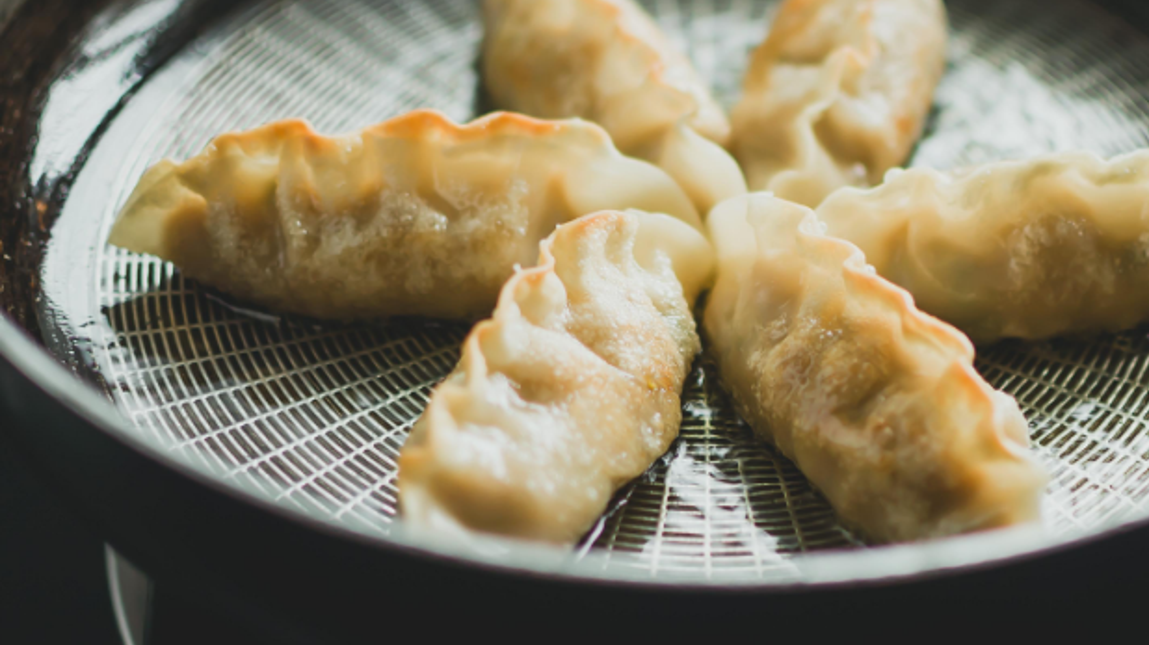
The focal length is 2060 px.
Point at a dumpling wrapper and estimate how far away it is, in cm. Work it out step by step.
Position in the image: (383, 212)
Edge pixels: (110, 235), (679, 190)
Size in the image = sqrt((679 - 110)^2 + (235 - 190)^2) = 571 px
Actual size ≈ 8.5 cm
Depth = focal length * actual size / size in the image = 2060 * 8.5 / 571 = 30.7 cm
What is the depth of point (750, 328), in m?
0.295
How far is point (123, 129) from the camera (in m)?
0.335
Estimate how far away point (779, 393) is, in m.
0.286
